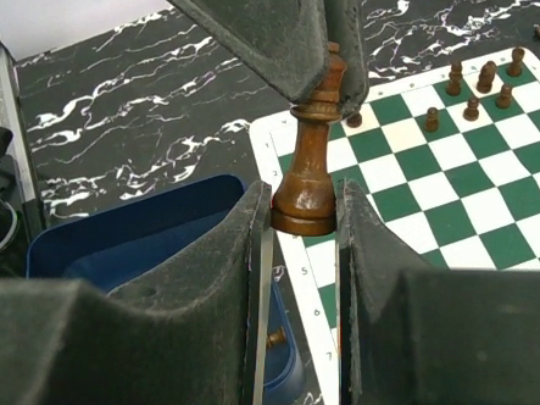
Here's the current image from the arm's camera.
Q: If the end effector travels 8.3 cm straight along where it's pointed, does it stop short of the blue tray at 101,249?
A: yes
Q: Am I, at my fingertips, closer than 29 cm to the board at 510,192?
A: no
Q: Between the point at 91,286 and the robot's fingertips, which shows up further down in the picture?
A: the point at 91,286
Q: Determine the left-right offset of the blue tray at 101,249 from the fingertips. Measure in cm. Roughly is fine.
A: 20 left
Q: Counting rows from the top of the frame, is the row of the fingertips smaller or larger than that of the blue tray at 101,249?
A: smaller
